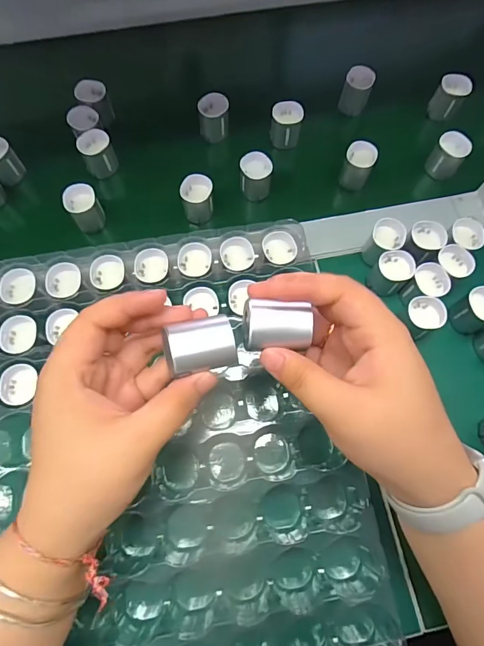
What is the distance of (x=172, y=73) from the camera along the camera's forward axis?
998mm

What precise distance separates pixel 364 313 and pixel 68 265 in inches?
9.58

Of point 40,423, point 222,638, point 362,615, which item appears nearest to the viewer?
point 40,423

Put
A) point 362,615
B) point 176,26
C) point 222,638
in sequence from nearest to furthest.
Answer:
point 222,638, point 362,615, point 176,26

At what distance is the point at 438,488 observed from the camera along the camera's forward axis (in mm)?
215

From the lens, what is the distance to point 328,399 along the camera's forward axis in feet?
0.711

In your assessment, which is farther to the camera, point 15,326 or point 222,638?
point 15,326

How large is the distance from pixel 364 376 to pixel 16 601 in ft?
0.676

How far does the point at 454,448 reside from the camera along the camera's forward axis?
219 millimetres

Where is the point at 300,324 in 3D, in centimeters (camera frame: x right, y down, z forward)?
(3.2, 0.1, 22.9)

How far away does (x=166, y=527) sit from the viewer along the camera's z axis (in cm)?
31.2

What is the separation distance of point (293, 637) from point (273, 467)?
11.7 centimetres

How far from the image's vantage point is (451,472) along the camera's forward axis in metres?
0.213

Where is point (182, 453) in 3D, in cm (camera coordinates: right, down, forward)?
(-4.9, 10.7, 33.7)

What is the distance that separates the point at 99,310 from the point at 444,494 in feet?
0.667

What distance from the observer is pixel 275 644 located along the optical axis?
291mm

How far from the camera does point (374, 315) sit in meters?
0.215

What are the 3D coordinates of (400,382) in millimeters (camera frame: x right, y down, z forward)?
(81, 30, 210)

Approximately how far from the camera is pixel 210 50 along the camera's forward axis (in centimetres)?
97.0

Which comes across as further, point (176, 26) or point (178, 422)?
point (176, 26)

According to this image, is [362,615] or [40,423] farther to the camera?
[362,615]

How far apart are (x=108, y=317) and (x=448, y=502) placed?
202 mm
